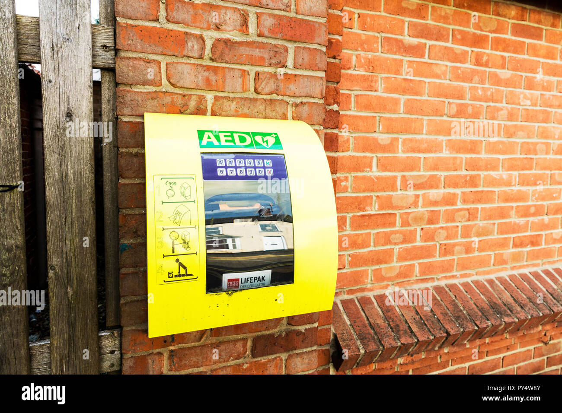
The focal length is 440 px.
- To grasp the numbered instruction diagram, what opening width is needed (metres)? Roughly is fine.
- 0.10 m
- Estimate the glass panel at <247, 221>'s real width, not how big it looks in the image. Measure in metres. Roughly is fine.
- 0.21 m
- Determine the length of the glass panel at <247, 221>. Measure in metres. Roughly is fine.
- 0.33 m
